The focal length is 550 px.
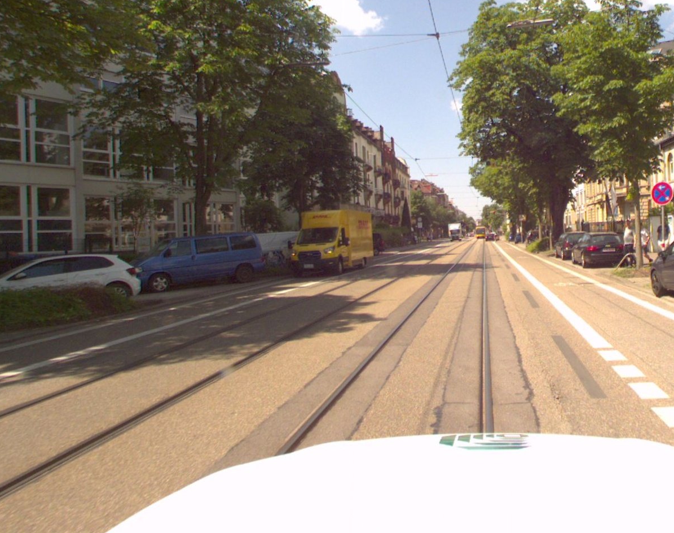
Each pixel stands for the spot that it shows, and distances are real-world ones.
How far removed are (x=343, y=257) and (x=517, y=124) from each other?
18.3 metres

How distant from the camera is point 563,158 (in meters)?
27.6

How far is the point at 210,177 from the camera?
2430 cm

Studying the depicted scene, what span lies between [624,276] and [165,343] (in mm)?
12163

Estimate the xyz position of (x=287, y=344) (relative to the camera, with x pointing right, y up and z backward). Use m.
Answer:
(-0.59, -1.08, -8.38)

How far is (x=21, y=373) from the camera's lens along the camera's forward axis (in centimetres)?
810

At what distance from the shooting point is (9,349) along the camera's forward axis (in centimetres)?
1053

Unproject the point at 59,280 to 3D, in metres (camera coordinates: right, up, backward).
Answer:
(-6.42, -0.27, -15.64)

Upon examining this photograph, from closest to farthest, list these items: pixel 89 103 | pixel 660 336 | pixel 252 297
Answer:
pixel 660 336, pixel 252 297, pixel 89 103

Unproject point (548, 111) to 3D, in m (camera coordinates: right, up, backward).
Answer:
(11.31, 8.18, -27.10)

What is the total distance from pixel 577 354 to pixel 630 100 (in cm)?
1251

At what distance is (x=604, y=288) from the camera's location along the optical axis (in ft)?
42.7

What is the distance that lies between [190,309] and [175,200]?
2264 cm

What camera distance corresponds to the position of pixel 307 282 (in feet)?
67.3

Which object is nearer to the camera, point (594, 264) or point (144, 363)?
point (144, 363)

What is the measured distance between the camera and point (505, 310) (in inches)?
394

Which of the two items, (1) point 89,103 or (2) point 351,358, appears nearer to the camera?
(2) point 351,358

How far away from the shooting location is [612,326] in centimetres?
764

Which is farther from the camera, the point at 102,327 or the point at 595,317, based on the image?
the point at 102,327

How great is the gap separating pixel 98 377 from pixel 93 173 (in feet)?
103

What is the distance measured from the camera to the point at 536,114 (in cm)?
2987

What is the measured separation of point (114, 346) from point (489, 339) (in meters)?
5.80

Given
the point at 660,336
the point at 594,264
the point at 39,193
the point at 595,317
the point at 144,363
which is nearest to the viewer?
the point at 660,336
